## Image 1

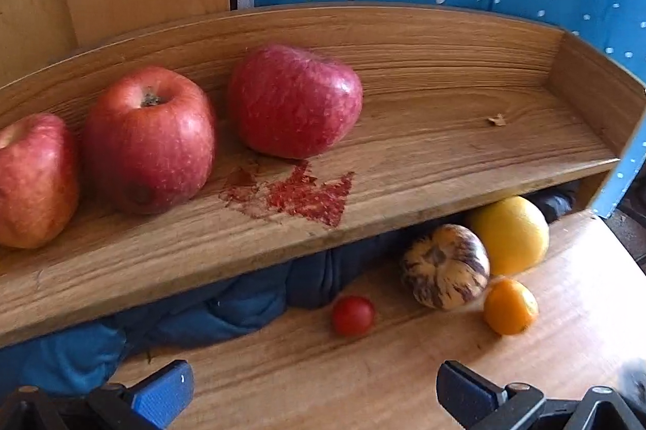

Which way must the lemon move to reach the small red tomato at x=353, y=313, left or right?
Left
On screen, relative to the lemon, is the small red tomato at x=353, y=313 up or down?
Down
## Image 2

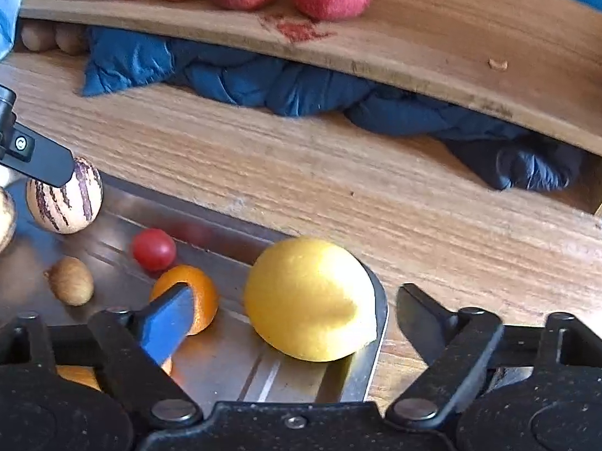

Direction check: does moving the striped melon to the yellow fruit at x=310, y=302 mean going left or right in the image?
Right
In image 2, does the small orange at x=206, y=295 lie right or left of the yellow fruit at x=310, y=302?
Left
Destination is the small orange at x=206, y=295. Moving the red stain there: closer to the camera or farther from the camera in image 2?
Closer
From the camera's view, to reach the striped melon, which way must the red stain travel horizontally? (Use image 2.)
Left
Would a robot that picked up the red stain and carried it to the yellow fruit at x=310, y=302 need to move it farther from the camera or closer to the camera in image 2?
Closer
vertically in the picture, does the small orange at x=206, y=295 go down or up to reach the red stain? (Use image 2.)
Up
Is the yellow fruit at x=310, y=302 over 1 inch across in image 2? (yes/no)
Yes
